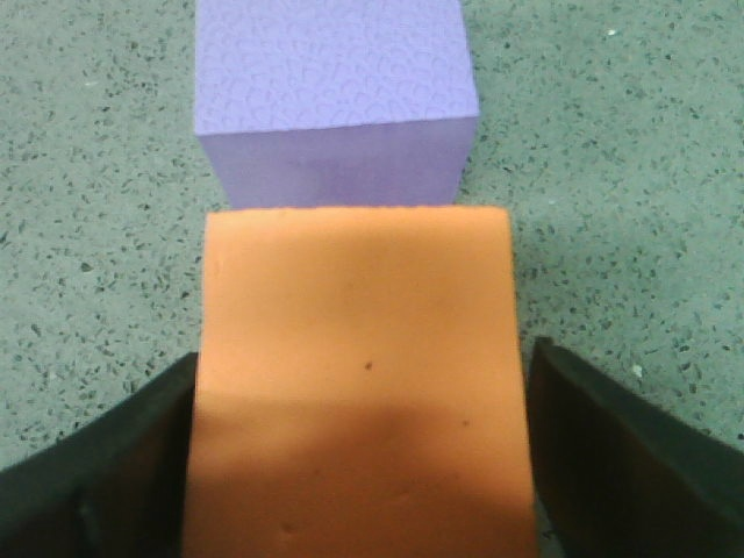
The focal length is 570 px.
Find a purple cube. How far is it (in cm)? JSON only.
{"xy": [334, 101], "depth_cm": 12.1}
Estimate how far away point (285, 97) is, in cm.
12.2
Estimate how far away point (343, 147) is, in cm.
12.6
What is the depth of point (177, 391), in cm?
9.6
